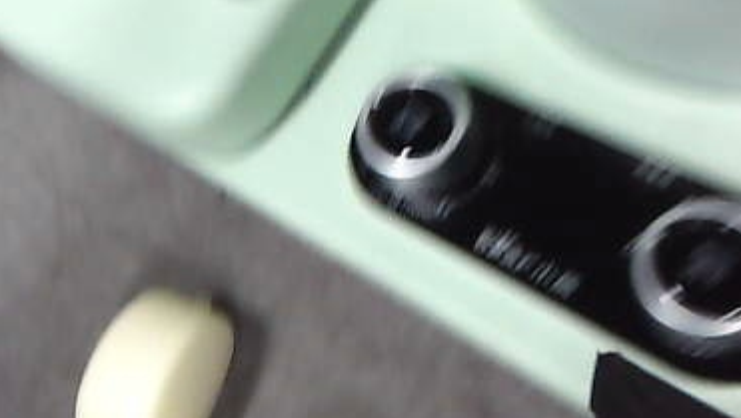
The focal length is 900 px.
Compute the distance from the fingertips to the smooth cream block at 152,381.
(A) 12 inches
(B) 7 inches
(C) 20 inches
=> (B)
